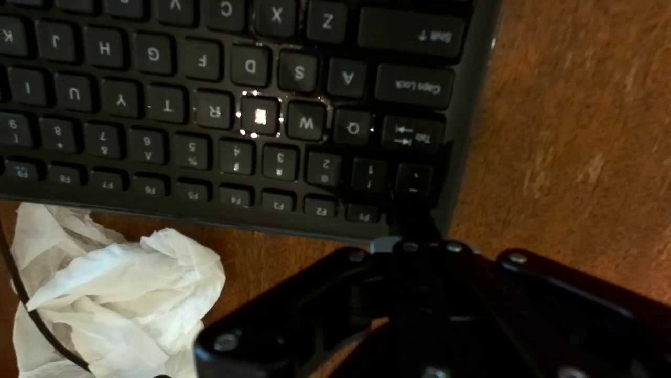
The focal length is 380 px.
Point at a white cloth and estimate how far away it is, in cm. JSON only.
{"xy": [124, 295], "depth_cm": 20.8}
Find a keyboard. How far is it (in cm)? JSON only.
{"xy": [245, 114], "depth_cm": 15.4}
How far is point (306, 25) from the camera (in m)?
0.142
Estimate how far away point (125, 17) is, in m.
0.144
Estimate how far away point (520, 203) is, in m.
0.189
